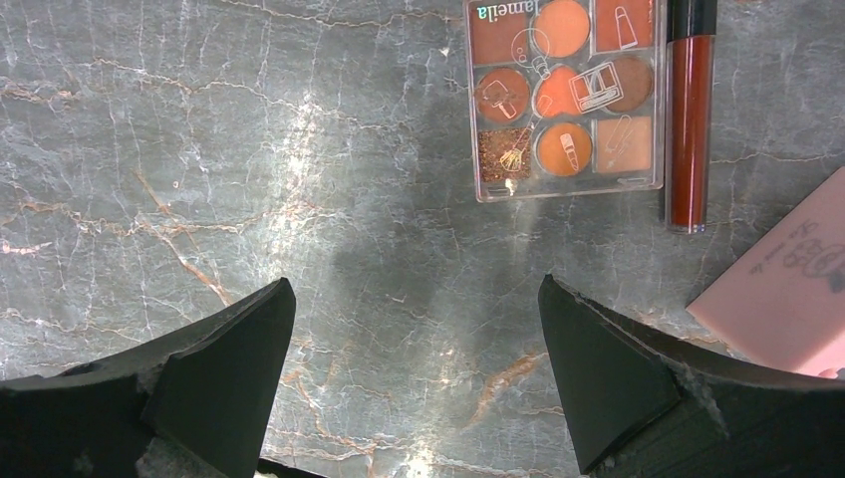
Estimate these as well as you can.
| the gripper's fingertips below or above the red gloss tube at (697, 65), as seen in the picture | below |
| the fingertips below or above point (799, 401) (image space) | above |
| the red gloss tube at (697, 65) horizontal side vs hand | right |
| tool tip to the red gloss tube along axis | 0.051 meters |
